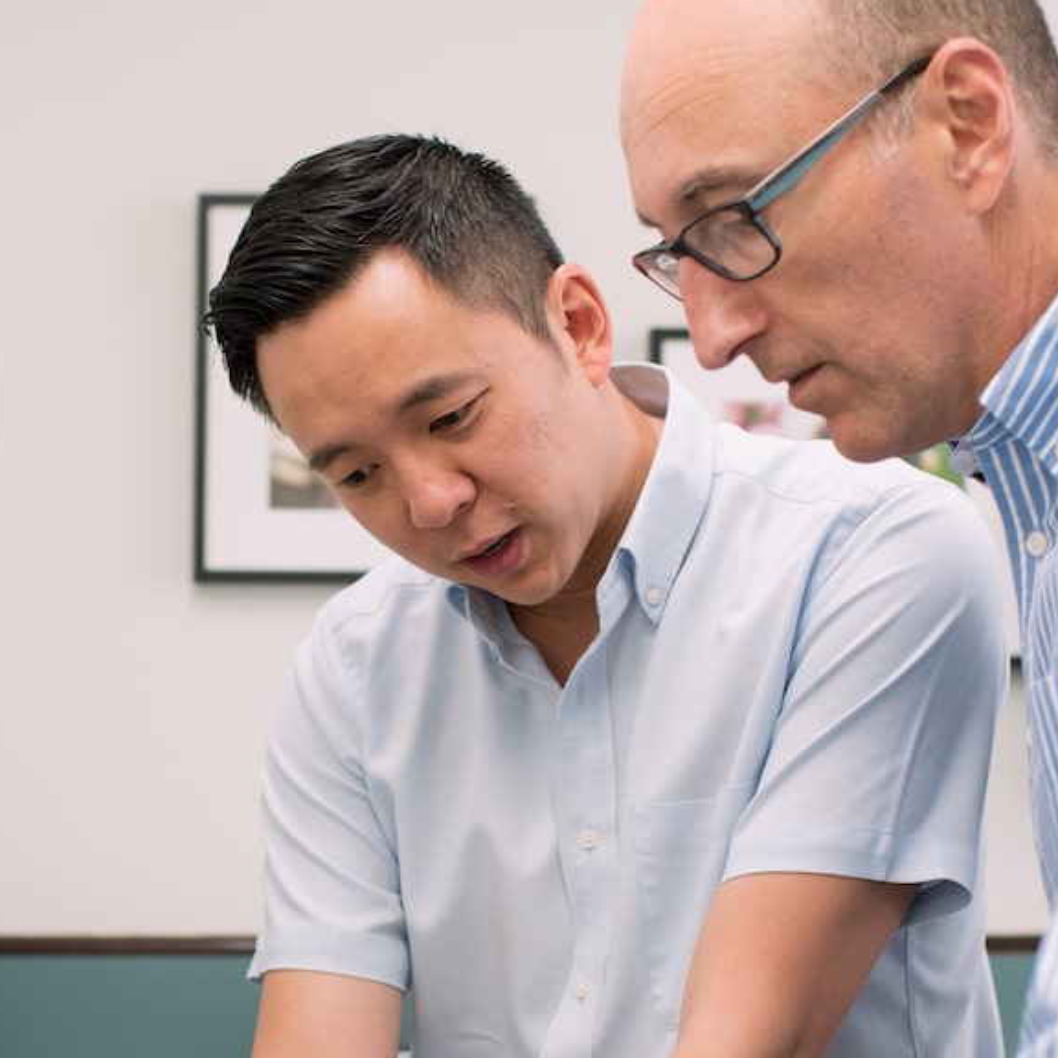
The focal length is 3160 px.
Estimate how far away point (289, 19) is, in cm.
283.3
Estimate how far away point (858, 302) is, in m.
1.379
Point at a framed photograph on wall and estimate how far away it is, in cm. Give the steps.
Location: (254, 463)
Endpoints: (204, 199), (287, 579)
Apparent size = sqrt((287 - 204)**2 + (579 - 199)**2) = 389 px
Physical size ~ 34.5 cm
Distance from the camera = focal length * physical size / apparent size = 3160 * 34.5 / 389 = 280.3 cm
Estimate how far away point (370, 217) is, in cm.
159.1
